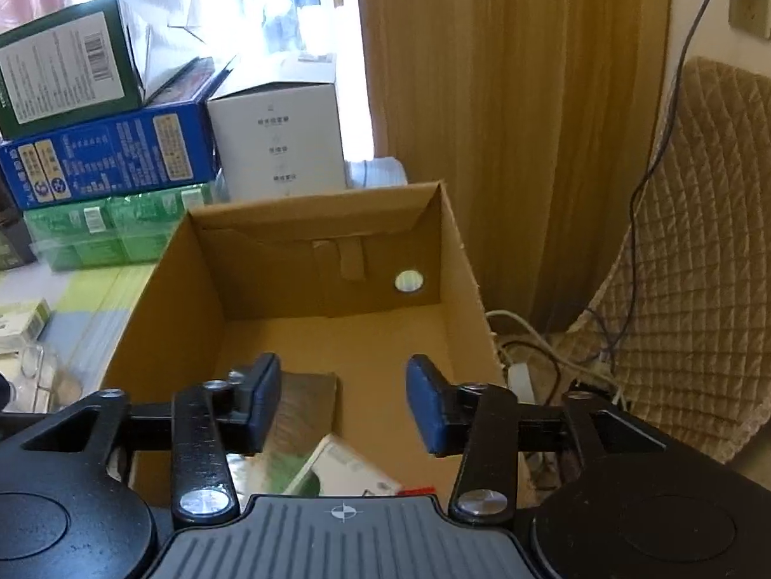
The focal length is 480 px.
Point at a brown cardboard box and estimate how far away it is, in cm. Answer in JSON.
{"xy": [289, 277], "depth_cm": 41.4}
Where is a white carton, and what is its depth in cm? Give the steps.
Pixel: (275, 122)
Endpoints: (214, 133), (338, 119)
Size in pixels = √((338 - 214)² + (133 - 119)²) = 125 px
Physical size ≈ 12.8 cm
Distance from the camera = focal length · physical size / size in pixels = 480 · 12.8 / 125 = 49.2 cm
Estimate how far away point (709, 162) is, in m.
0.485
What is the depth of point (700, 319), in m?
0.510
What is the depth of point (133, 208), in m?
0.495
